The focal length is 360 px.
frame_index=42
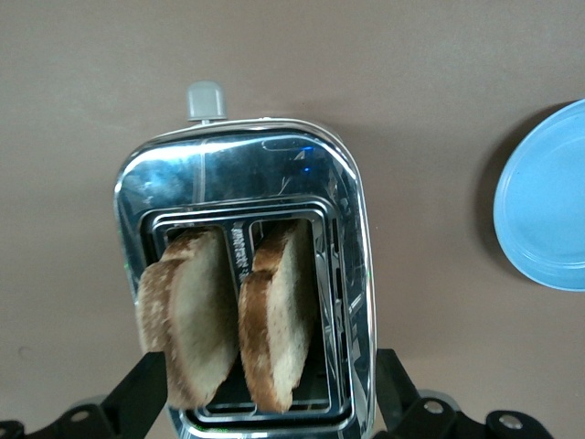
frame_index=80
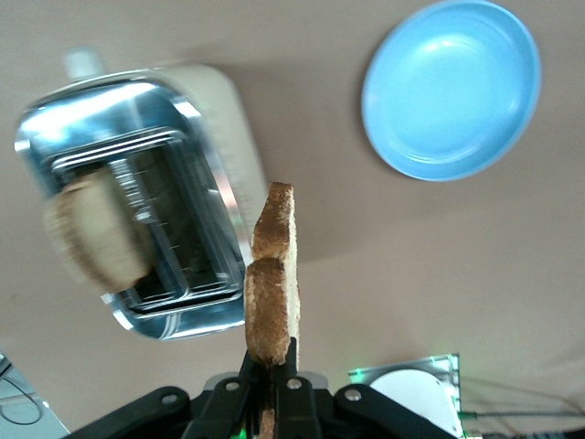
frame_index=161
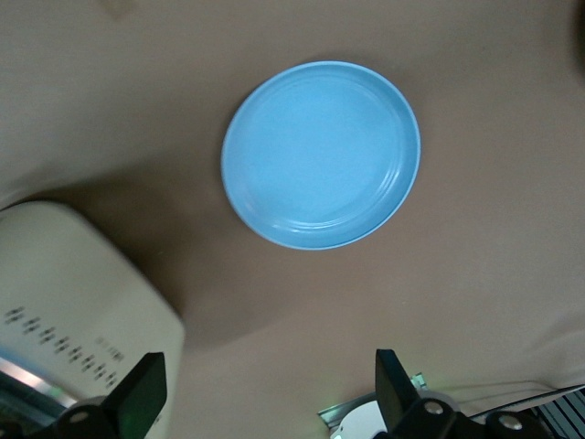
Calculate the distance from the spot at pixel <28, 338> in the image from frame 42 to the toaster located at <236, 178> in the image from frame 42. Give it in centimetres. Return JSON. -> {"result_cm": 44.7}
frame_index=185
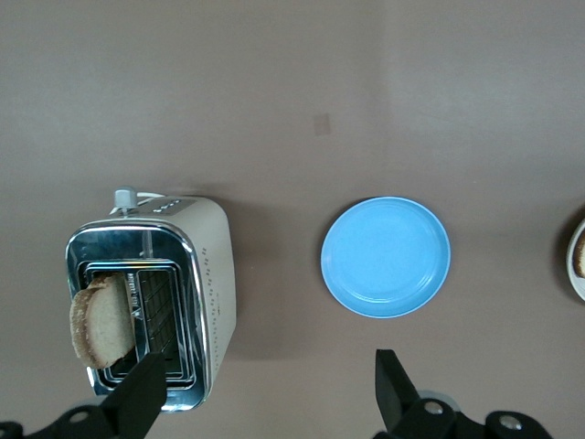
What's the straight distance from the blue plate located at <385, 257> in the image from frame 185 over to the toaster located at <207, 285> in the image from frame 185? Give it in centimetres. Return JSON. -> {"result_cm": 28.7}
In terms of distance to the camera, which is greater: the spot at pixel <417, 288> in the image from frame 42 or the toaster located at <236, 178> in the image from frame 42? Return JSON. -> {"result": "spot at pixel <417, 288> in the image from frame 42"}
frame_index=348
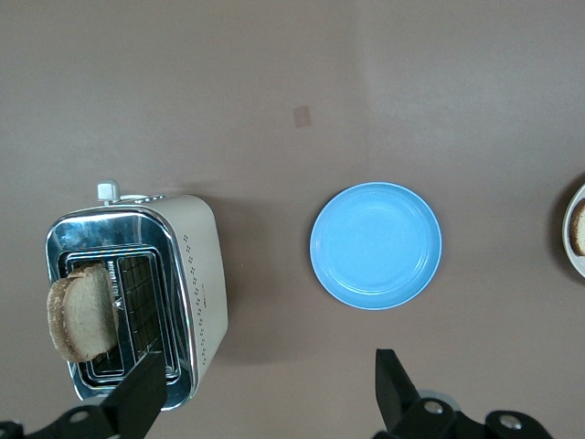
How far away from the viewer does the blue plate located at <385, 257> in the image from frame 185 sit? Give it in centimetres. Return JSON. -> {"result_cm": 56.1}
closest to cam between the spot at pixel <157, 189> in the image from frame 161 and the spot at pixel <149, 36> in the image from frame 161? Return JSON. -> {"result": "spot at pixel <149, 36> in the image from frame 161"}
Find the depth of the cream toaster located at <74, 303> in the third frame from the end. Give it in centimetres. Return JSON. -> {"result_cm": 29.6}
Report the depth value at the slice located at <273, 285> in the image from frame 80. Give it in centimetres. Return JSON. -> {"result_cm": 13.4}
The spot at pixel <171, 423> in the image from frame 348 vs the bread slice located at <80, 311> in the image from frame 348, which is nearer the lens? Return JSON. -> {"result": "bread slice located at <80, 311> in the image from frame 348"}
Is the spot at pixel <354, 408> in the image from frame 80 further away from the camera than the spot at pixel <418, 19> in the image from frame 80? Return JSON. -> {"result": false}
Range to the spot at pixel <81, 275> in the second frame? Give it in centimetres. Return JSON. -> {"result_cm": 27.3}
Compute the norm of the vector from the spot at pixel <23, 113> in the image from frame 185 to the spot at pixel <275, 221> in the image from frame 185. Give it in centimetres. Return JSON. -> {"result_cm": 41.2}
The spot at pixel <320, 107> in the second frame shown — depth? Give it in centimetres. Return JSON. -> {"result_cm": 43.3}
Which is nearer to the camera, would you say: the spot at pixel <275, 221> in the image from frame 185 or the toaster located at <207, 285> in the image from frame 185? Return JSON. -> {"result": "toaster located at <207, 285> in the image from frame 185"}
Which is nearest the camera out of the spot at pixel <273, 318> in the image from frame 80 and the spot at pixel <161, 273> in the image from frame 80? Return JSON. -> {"result": "spot at pixel <273, 318> in the image from frame 80"}
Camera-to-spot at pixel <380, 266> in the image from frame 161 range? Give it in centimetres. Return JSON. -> {"result_cm": 46.5}
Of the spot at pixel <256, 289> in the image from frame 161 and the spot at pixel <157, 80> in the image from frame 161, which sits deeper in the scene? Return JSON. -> {"result": "spot at pixel <256, 289> in the image from frame 161"}
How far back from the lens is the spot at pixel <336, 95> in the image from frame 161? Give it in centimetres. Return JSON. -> {"result_cm": 33.3}
